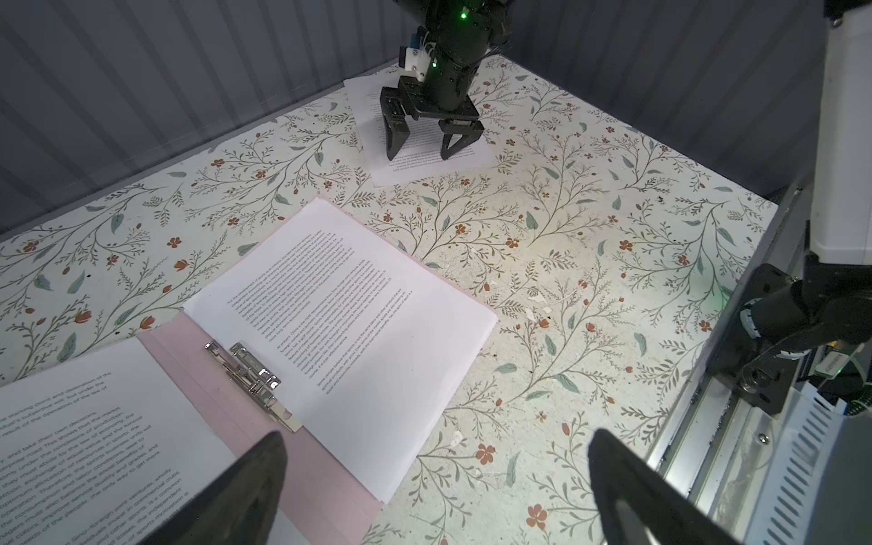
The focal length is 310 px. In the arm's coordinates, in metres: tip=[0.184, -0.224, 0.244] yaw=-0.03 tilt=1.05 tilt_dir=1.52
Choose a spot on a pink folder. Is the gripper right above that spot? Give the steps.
Pink folder: at (188, 351)
Spot straight below the gripper: (428, 476)
Error right in the image ~ -0.261 m
Error up in the image ~ 0.111 m
Image right, in the arm's axes = (cos(yaw), sin(yaw)) = (cos(-0.03), sin(-0.03)) = (1.000, -0.030)
Image up, in the arm's axes = (-sin(yaw), cos(yaw)) = (0.030, 1.000)
Move = error right * image right + error up * image up = -0.261 * (1.000, -0.030) + 0.111 * (0.030, 1.000) = (-0.258, 0.119) m
Goal = tip + move = (0.184, -0.224) + (-0.258, 0.119) = (-0.074, -0.105) m
Distance to move = sqrt((-0.258)**2 + 0.119**2) = 0.284 m
Lined up (within 0.02 m)? 0.284 >= 0.02, so no
